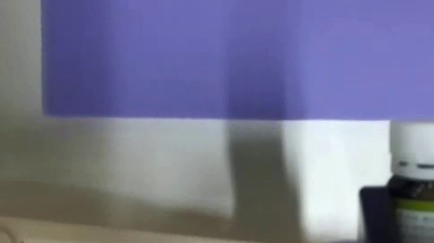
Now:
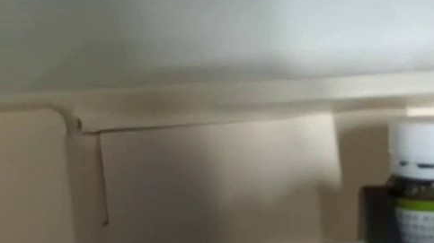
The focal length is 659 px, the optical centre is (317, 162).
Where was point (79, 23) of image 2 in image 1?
[36, 153]
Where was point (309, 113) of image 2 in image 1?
out of view
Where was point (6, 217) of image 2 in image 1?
out of view
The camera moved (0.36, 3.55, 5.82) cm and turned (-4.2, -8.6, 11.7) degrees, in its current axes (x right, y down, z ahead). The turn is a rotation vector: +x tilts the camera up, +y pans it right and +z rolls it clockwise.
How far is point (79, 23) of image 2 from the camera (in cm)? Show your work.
Match in image 1: (36, 153)
Lens distortion: small
With the camera's turn undone = (36, 153) rotated by (4.2, 8.6, -11.7) degrees = (145, 151)
Disparity in y = 151 − 23 = 128 px
Pixels from centre = 151 − 162 = -11 px
Depth = (focal length × move down − pixels from centre × move ahead) ÷ disparity = (659 × 3.55 − (-11) × 5.82) ÷ 128 = (2339.45 − (-64.02)) ÷ 128 = 2403.47 ÷ 128 = 18.8 cm
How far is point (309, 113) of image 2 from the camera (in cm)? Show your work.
Match in image 1: out of view, so can't triangulate
Depth ≈ 19.6 cm
